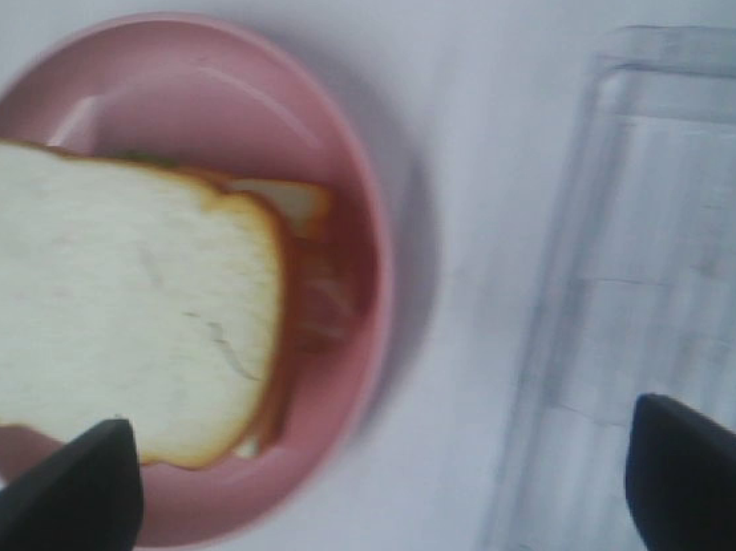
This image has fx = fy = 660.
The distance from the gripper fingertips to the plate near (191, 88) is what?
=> 20.4cm
